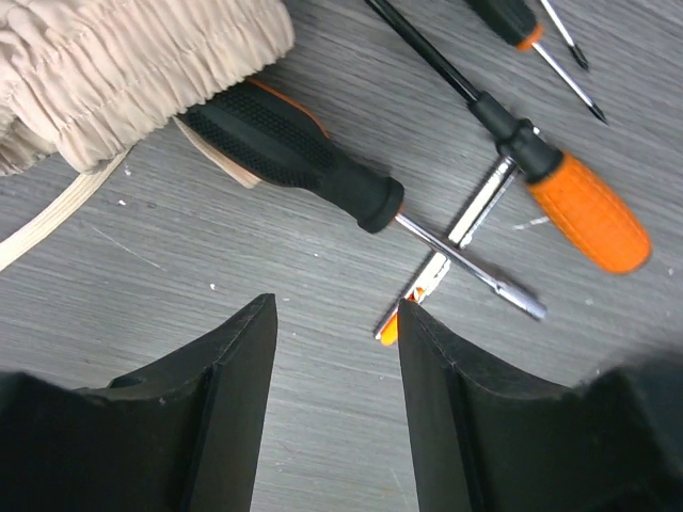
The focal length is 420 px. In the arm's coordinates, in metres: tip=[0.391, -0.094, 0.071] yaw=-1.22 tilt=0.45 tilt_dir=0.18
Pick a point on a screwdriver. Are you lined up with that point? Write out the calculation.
Screwdriver: pixel (587, 210)
Where the gripper would land: (328, 245)
Error right in the image ≈ 0.104 m
Error up in the image ≈ 0.025 m
Image right, in the arm's axes = (cos(yaw), sin(yaw)) = (cos(-1.22), sin(-1.22)) = (0.344, -0.939)
Image up, in the arm's axes = (-sin(yaw), cos(yaw)) = (0.939, 0.344)
Move = error right × image right + error up × image up = 0.104 × (0.344, -0.939) + 0.025 × (0.939, 0.344) = (0.059, -0.089) m
Goal = tip + move = (0.391, -0.094) + (0.059, -0.089) = (0.450, -0.183) m
Distance to move = √(0.059² + (-0.089)²) = 0.107 m
Lined up (within 0.02 m)? 0.107 ≥ 0.02, so no
